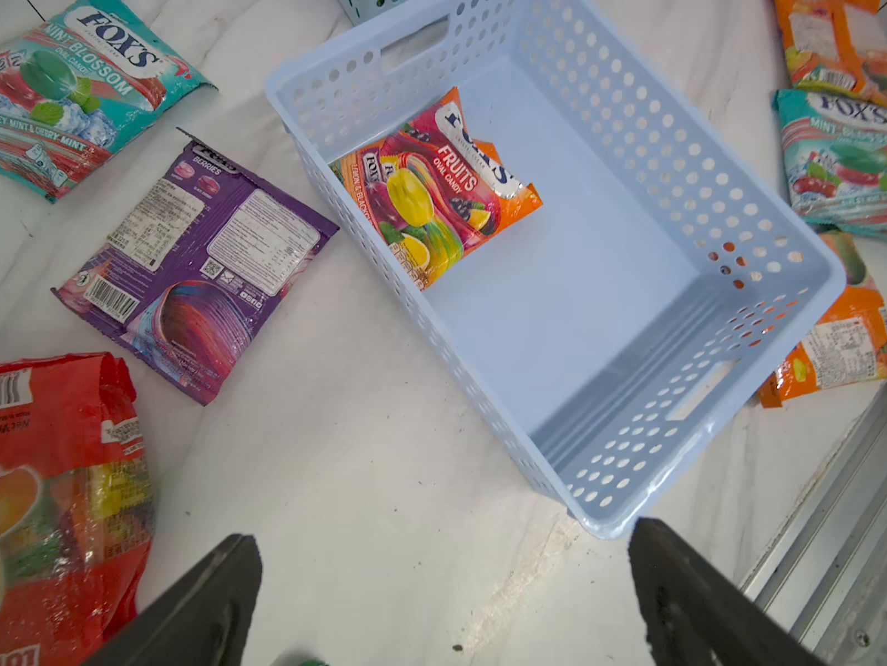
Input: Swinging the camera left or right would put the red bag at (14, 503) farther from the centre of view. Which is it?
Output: right
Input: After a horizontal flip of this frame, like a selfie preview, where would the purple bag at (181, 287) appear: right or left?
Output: right
